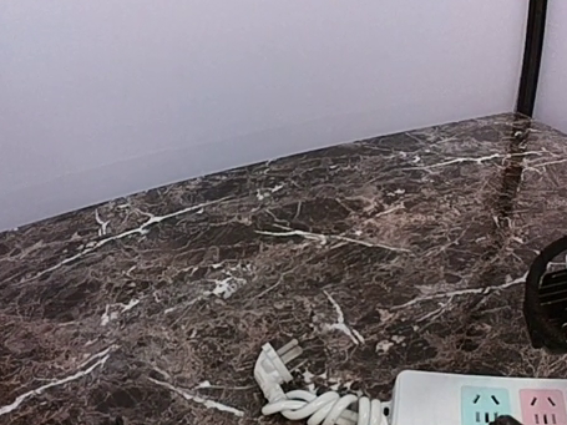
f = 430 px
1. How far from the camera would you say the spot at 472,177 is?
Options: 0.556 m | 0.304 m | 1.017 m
0.556 m
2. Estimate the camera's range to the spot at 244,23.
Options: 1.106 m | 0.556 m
0.556 m
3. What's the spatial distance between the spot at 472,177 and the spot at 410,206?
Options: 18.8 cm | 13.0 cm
13.0 cm
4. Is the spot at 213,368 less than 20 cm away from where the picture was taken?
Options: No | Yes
No
